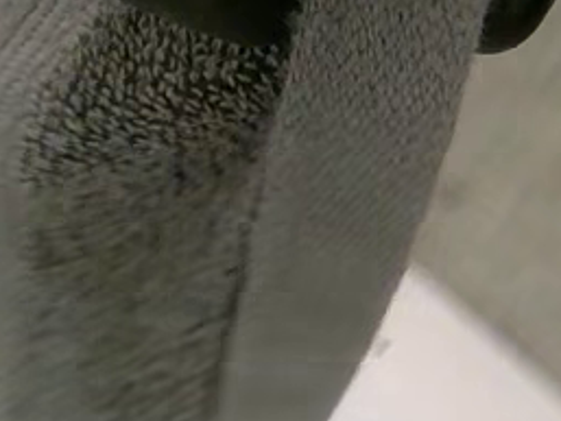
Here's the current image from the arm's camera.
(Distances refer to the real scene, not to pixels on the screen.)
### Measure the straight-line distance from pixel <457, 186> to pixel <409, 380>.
166 mm

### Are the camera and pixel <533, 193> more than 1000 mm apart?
no

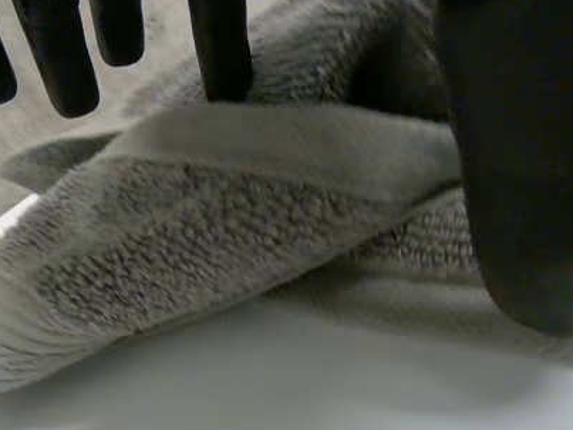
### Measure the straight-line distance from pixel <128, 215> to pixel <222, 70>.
48 mm

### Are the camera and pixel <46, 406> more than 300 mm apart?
no

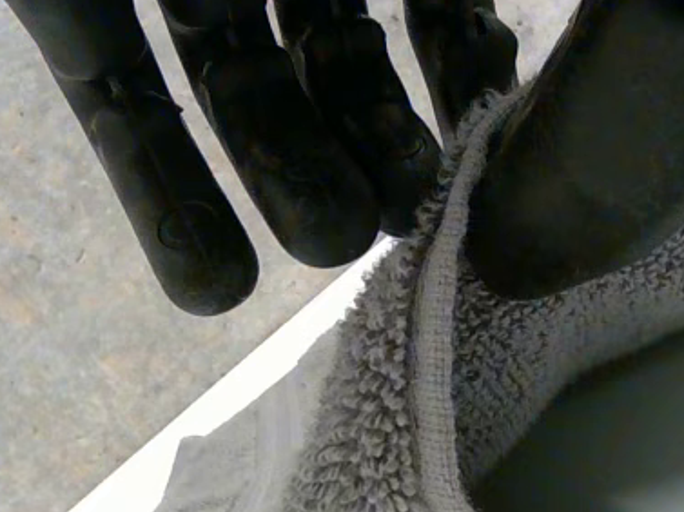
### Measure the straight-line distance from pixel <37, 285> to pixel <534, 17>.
526 mm

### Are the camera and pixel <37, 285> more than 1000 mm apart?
no

